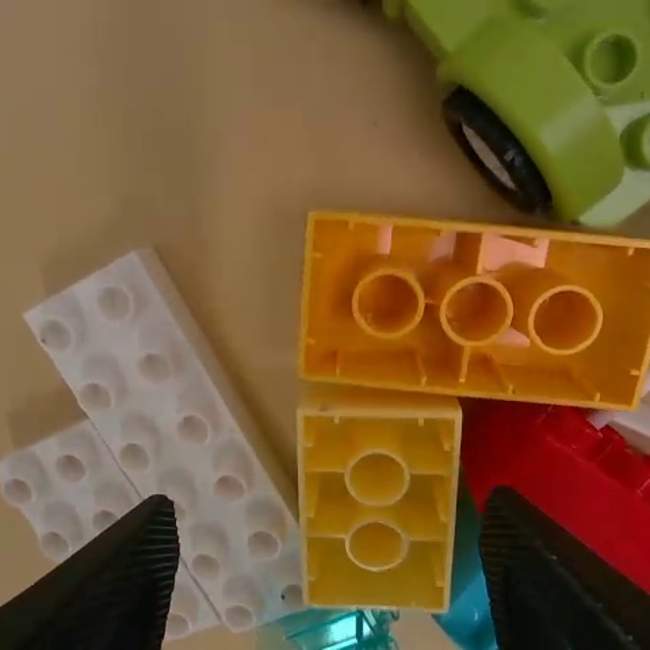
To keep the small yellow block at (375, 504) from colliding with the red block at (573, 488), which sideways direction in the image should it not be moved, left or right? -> right
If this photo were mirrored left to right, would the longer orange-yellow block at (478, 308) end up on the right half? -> no
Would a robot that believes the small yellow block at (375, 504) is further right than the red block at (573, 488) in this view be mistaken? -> yes
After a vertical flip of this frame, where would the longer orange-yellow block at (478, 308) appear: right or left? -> right
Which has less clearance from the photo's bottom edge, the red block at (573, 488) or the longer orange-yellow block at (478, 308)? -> the red block
